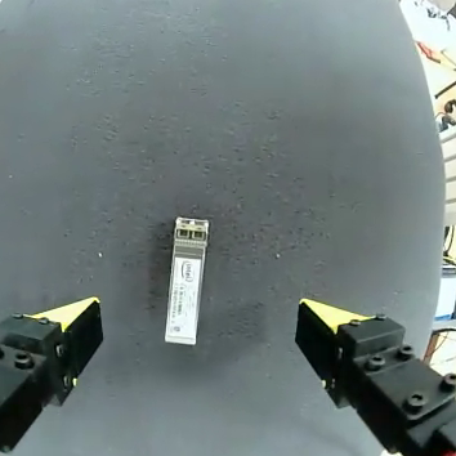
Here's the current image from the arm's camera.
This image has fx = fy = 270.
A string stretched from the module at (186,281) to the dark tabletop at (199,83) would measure 0.10 metres.
